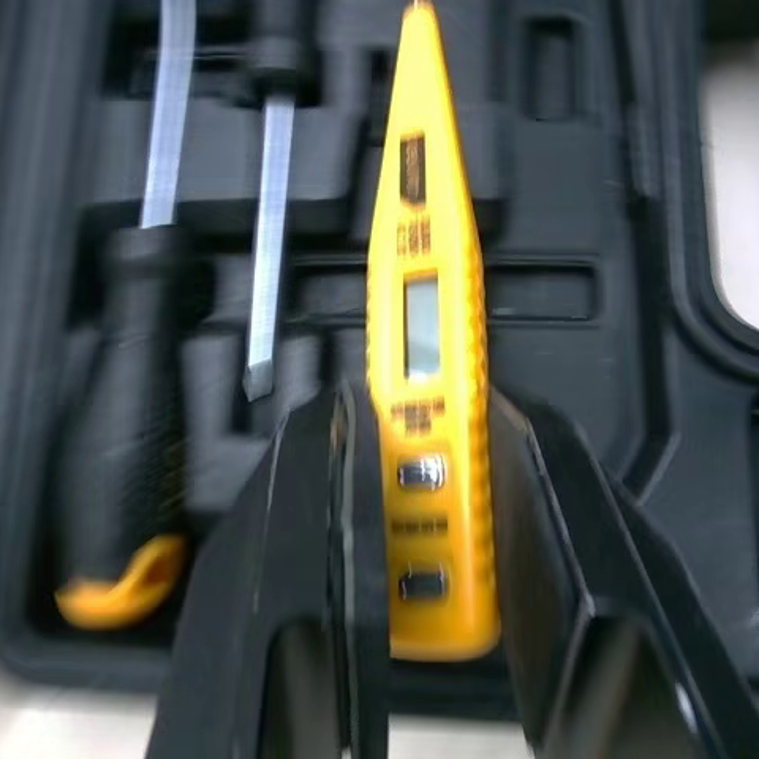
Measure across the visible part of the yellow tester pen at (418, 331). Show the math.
True span ≈ 1.8 cm
Edge pixels: (367, 334), (484, 329)
Apparent span = √((484 − 367)² + (334 − 329)²) = 117 px
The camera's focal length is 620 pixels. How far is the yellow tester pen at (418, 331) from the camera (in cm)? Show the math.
Distance from the camera = focal length × true span / apparent span = 620 × 1.8 / 117 = 9.5 cm
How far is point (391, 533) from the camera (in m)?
0.088
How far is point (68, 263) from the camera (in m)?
0.128
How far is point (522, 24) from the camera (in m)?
0.140
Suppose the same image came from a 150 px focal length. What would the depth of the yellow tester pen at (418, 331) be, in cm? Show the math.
Distance from the camera = focal length × true span / apparent span = 150 × 1.8 / 117 = 2.3 cm
